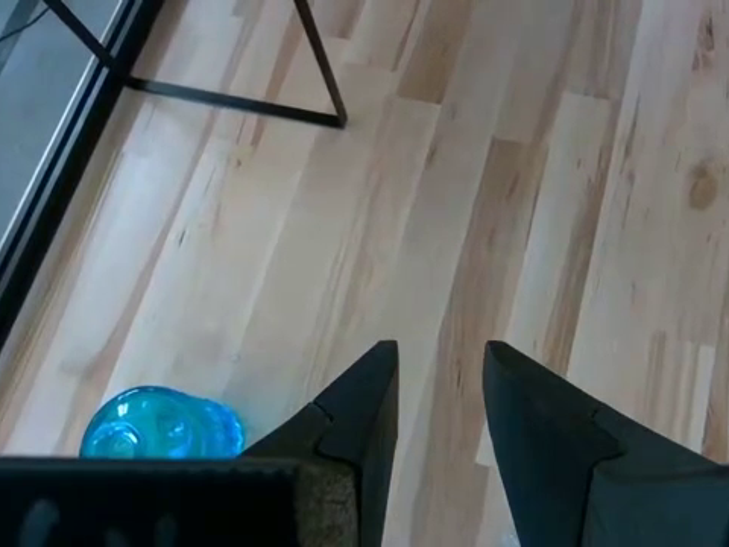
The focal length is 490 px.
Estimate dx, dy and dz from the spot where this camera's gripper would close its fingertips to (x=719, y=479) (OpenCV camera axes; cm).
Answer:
(1.0, -0.3, -7.1)

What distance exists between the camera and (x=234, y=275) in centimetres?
37.6

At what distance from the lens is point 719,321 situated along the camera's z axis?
0.30 m

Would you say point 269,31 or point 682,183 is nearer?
point 682,183

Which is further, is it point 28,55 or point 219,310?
point 28,55

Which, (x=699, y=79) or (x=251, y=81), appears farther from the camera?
(x=251, y=81)

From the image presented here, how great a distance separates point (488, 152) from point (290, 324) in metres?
0.19

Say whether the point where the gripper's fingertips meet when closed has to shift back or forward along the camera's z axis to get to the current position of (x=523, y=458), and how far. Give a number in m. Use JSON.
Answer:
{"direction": "back", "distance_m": 0.029}

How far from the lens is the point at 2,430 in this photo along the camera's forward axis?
1.236ft

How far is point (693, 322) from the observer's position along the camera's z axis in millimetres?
305

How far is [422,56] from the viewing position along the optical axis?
397 millimetres

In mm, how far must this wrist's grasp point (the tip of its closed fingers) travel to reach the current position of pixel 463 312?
234

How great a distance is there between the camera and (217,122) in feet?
1.36

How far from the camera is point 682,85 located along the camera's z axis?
0.35m

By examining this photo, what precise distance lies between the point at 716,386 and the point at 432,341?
0.18 meters

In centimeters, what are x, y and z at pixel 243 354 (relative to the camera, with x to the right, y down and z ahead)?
(-8.5, 5.8, 35.8)

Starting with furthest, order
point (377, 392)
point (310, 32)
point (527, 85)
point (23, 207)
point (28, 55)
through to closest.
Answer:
point (28, 55) → point (23, 207) → point (527, 85) → point (310, 32) → point (377, 392)

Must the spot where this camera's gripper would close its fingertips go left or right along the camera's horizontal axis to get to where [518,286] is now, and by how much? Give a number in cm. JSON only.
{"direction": "right", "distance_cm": 8.8}

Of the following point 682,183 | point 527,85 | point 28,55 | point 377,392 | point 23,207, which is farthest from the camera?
point 28,55

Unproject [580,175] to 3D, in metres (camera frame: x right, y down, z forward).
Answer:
(0.157, -0.071, 0.346)

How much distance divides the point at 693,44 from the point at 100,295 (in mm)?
493

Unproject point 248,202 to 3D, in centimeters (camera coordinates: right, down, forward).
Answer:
(-8.9, -5.5, 39.0)

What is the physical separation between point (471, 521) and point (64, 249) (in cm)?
36.7

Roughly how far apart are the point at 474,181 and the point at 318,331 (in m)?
0.16

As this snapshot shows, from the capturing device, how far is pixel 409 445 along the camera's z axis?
0.32m

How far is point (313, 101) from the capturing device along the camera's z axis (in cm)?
40.4

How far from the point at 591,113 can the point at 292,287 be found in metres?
0.26
